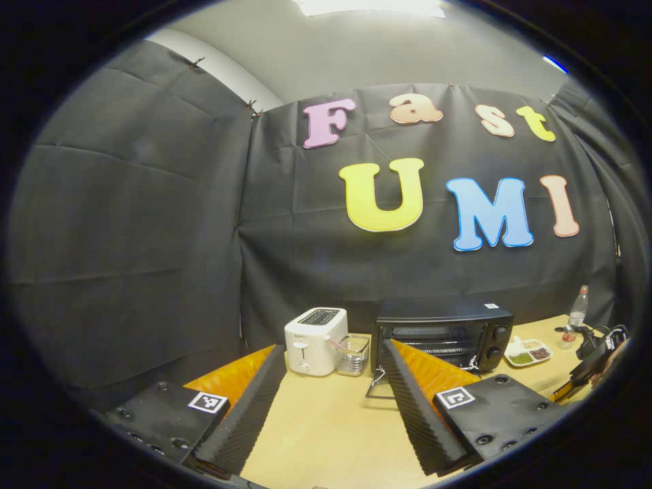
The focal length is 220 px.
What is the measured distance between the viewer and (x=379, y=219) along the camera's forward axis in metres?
0.819

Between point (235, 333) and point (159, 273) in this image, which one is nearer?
point (159, 273)

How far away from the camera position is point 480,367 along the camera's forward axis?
35.8 centimetres

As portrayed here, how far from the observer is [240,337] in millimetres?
912

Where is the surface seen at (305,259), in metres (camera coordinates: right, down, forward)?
(-0.085, 0.073, 0.913)

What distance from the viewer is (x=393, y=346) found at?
0.438ft

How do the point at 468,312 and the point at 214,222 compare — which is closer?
the point at 468,312

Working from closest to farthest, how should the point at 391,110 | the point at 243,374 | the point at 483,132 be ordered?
1. the point at 243,374
2. the point at 483,132
3. the point at 391,110

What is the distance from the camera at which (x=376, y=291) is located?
80.5 centimetres

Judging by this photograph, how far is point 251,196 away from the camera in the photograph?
102.5cm

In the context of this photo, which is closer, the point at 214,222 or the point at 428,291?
the point at 428,291

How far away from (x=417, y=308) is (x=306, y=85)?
3.093 metres

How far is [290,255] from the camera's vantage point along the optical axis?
3.067 ft

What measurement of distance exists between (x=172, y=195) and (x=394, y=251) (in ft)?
2.903

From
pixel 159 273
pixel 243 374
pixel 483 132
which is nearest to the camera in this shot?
pixel 243 374

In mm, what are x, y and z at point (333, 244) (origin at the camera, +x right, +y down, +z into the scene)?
(29, 2, 879)

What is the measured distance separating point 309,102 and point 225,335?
4.896ft

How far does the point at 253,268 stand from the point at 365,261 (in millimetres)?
508

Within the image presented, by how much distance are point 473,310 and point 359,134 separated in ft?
3.127

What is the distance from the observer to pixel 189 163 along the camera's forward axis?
721 millimetres

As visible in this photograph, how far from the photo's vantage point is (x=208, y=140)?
82.0cm

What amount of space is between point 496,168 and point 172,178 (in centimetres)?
132.9

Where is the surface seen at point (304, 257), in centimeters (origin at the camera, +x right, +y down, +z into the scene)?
(-9.1, 6.0, 91.6)
